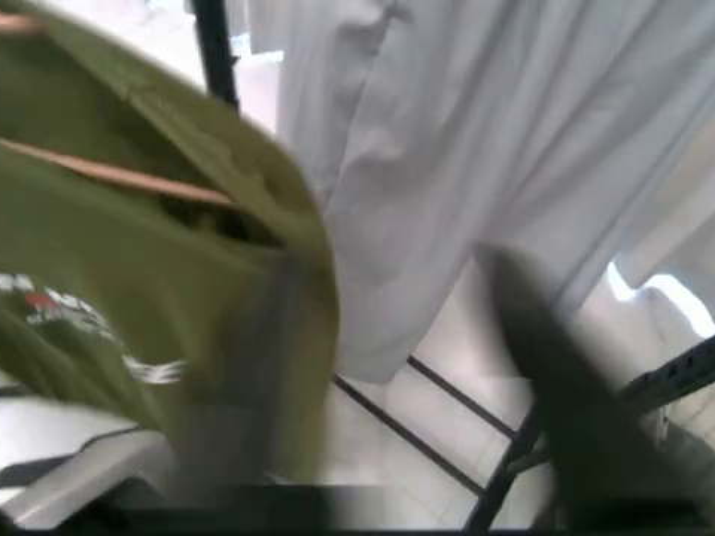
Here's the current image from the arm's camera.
<question>Along the viewing direction, how far away is the spot at (347, 447)?</question>
<answer>about 99.4 centimetres</answer>
<question>Measure the straight-line distance from the spot at (677, 411) to the spot at (347, 447).</question>
<answer>about 59.8 centimetres</answer>
<question>What depth would a depth sensor at the camera report for the spot at (677, 411)?</question>
<answer>about 76.7 centimetres</answer>
<question>How far off is the spot at (432, 489) from whoever took this picture?</question>
<answer>about 97.1 centimetres</answer>
<question>distance camera the spot at (396, 133)</question>
<answer>about 38.2 centimetres</answer>
<question>Along the viewing direction, how far away is the spot at (682, 233)?</question>
<answer>about 117.7 centimetres</answer>
